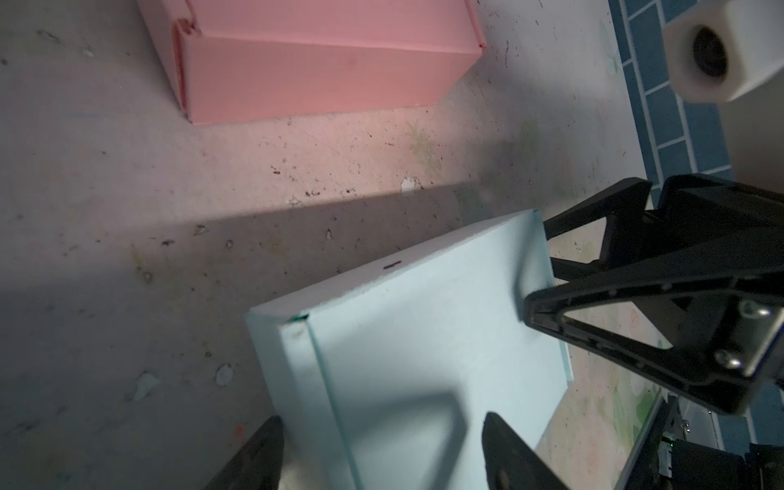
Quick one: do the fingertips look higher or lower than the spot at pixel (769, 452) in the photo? Higher
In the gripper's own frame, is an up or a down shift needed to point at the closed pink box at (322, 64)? Up
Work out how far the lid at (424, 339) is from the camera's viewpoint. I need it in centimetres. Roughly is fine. 9 cm
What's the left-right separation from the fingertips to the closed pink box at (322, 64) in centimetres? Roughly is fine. Left 2 cm
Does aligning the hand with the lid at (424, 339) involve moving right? Yes
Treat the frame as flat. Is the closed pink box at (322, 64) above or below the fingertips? Above
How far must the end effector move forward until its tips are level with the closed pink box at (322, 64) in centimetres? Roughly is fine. 7 cm
